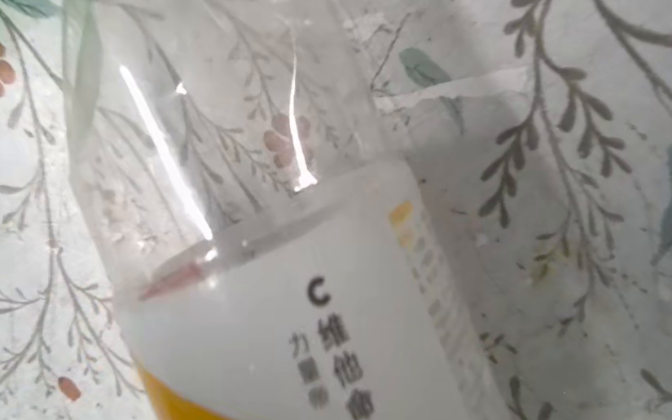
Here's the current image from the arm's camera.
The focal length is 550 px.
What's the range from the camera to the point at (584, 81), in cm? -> Somewhere near 13.7 centimeters.
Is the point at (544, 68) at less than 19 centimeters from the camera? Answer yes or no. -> yes
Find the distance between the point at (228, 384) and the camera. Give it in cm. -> Roughly 8.5 centimeters.
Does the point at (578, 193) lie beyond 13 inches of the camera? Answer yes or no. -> no
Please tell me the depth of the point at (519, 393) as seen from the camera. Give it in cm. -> The camera is 15.6 centimeters from the point at (519, 393).
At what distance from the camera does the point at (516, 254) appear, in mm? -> Somewhere near 147 millimeters.
